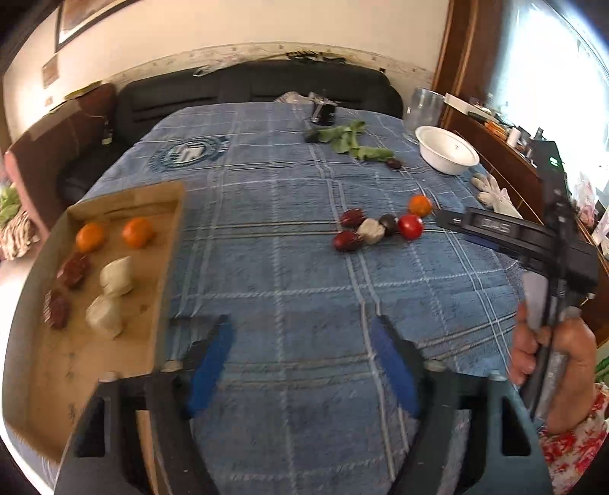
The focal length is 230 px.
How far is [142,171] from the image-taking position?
0.316 meters

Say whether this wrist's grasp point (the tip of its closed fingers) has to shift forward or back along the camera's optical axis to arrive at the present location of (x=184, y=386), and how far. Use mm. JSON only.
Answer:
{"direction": "back", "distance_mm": 62}

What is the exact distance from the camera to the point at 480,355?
0.168 meters

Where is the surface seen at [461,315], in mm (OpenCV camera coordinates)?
(166, 62, 198)

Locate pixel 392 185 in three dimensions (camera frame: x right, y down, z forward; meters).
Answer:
(0.136, -0.107, 0.328)

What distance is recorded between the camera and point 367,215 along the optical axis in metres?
0.283

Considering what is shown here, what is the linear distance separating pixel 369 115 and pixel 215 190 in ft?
1.750

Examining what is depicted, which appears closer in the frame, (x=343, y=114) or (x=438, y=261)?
(x=438, y=261)

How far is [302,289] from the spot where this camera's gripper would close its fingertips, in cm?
7.6

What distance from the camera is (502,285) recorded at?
228mm

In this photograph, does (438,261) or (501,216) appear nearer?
(501,216)

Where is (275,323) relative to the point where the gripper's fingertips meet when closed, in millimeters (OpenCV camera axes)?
(-22, 20, 52)

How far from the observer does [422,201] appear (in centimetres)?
28.0

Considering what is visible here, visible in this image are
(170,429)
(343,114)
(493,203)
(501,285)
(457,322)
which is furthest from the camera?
(343,114)

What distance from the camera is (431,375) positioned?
0.214ft

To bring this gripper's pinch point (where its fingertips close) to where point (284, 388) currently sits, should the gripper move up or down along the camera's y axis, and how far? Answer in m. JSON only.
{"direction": "down", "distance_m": 0.060}

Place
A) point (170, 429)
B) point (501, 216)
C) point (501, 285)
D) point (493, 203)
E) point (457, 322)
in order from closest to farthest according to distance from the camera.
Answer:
1. point (170, 429)
2. point (501, 216)
3. point (457, 322)
4. point (501, 285)
5. point (493, 203)

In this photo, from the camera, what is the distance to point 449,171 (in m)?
0.381

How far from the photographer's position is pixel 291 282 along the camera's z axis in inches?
8.31

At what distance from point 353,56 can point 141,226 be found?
1.557 m

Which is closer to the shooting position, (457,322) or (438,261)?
(457,322)

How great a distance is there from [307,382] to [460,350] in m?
0.148

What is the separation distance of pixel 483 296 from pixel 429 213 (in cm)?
13.5

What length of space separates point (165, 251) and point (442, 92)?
1.527m

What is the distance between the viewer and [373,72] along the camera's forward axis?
3.329ft

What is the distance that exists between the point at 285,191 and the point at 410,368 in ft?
0.834

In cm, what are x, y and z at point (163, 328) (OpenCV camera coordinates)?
(-9.9, 5.1, 13.9)
